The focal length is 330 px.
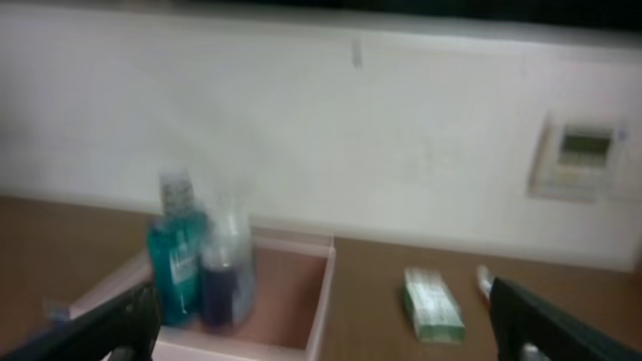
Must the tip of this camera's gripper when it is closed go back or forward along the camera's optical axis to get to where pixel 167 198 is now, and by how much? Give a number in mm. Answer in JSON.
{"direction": "forward", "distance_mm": 236}

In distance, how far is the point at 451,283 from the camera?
52.6cm

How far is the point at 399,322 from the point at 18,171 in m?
0.825

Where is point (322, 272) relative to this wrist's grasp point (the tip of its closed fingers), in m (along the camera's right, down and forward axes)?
(0.006, 0.084, 0.322)

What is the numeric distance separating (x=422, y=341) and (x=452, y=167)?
32.4 centimetres

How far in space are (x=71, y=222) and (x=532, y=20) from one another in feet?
2.919

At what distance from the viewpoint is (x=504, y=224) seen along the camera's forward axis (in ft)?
2.035

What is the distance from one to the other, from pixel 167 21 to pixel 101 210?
0.405 metres

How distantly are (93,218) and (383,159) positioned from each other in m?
0.579

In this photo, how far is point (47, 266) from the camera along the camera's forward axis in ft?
1.533

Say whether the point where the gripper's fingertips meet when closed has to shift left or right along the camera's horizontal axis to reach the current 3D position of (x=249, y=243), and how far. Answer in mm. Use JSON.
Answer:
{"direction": "left", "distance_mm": 78}

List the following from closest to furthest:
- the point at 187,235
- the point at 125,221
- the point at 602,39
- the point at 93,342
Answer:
the point at 93,342 → the point at 187,235 → the point at 602,39 → the point at 125,221

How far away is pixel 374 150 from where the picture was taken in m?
0.604

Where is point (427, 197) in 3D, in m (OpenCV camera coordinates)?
(0.209, 0.033, 0.620)

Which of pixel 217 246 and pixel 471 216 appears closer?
pixel 217 246

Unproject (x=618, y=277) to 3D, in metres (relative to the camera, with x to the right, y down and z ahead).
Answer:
(0.557, 0.181, 0.599)

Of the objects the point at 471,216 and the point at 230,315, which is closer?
the point at 230,315

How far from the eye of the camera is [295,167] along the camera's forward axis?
2.068 ft

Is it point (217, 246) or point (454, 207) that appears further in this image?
point (454, 207)

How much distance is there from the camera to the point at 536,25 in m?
0.524

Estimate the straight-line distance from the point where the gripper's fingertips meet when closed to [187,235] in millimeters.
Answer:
280

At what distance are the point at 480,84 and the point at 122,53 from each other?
64.6 cm

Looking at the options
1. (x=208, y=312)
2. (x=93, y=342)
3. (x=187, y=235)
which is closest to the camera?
(x=93, y=342)

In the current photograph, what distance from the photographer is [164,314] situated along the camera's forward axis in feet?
1.141

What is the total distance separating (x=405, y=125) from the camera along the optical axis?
58.5cm

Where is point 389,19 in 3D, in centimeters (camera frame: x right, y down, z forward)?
(12.1, -26.9, 54.5)

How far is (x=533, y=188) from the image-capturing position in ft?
1.948
